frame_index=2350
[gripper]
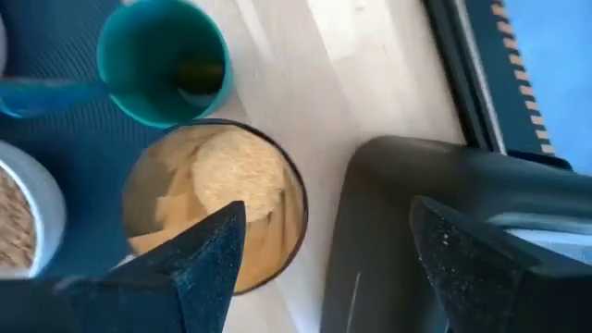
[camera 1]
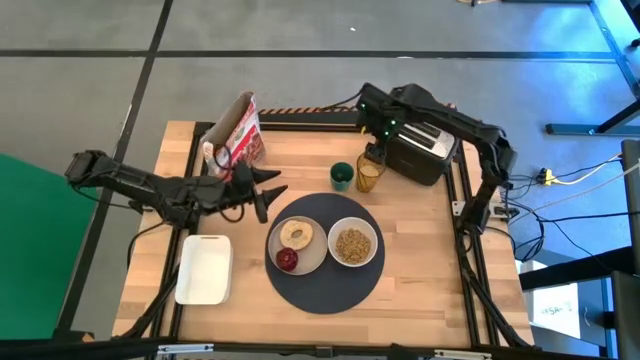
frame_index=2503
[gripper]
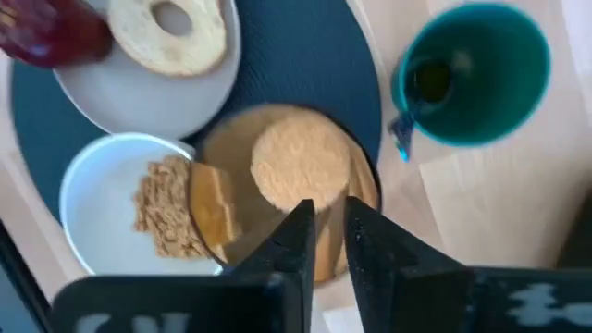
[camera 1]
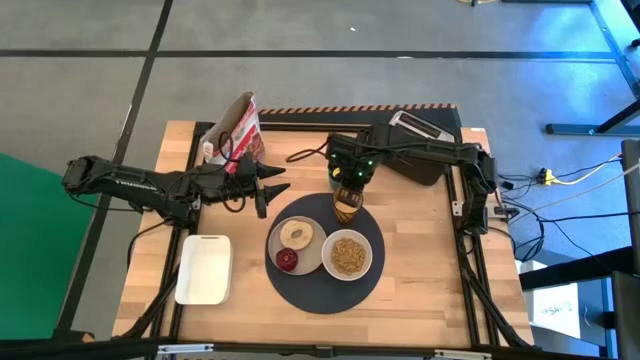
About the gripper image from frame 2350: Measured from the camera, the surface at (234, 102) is 291 millimetres away.
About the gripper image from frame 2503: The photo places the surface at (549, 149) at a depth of 261 millimetres.
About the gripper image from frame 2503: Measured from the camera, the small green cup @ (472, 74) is 230 millimetres away.
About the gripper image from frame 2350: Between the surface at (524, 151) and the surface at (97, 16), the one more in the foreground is the surface at (97, 16).
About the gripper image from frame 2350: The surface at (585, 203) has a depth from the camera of 142 millimetres.
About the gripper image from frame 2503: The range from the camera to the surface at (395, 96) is 225 millimetres.
